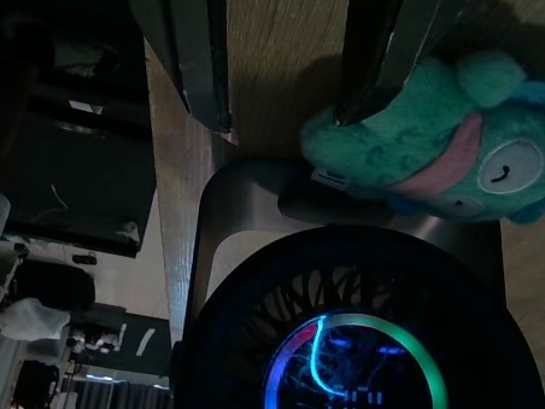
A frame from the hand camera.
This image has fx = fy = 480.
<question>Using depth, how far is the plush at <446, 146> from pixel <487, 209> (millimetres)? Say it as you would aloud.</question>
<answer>Thirty-eight millimetres</answer>
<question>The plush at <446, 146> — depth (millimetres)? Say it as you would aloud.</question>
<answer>One hundred eighty-four millimetres</answer>
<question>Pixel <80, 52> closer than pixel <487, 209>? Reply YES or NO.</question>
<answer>NO</answer>
